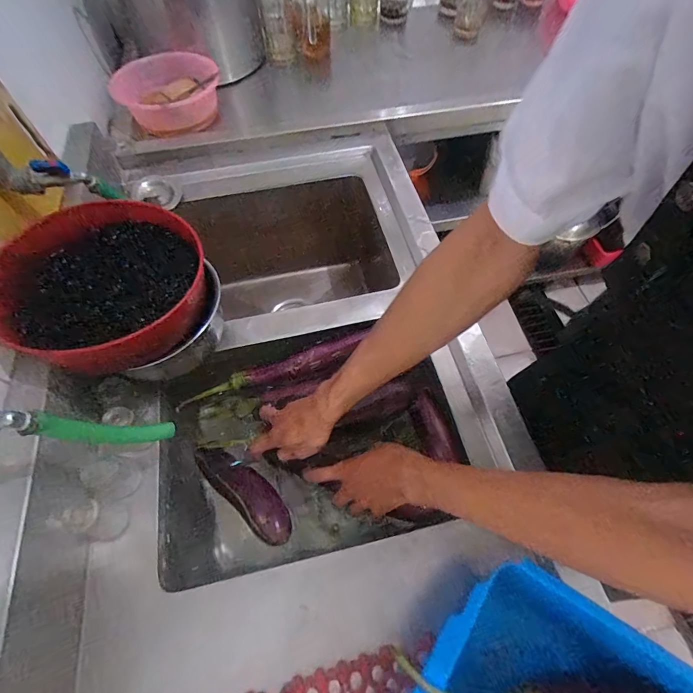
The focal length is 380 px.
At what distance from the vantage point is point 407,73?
1.203 m

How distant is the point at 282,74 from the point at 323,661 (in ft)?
3.894

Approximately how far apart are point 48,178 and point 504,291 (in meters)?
0.531

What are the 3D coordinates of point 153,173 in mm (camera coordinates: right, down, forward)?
(-377, -339, 743)

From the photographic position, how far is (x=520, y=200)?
0.283 m

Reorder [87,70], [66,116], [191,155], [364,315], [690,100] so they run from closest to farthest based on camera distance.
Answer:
[690,100]
[364,315]
[191,155]
[87,70]
[66,116]

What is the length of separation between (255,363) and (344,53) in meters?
0.972

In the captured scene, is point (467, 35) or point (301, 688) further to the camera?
point (467, 35)

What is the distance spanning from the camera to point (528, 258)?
333mm

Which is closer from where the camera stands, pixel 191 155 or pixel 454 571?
pixel 454 571

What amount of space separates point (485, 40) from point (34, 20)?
1126 mm

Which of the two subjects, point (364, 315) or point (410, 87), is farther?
point (410, 87)

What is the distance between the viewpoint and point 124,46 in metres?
0.915

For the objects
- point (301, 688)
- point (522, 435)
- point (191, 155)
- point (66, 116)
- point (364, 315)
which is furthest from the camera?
point (66, 116)

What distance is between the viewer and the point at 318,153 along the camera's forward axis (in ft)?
2.618

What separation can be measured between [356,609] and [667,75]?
0.514m

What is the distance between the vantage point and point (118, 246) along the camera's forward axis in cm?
48.0

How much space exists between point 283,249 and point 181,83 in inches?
15.01

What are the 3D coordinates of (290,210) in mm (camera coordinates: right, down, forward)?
(-123, -298, 833)

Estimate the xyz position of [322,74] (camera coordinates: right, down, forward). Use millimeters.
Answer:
(-67, -750, 1048)

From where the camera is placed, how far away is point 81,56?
0.917m

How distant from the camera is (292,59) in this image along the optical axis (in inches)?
38.23

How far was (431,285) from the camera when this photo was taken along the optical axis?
14.48 inches
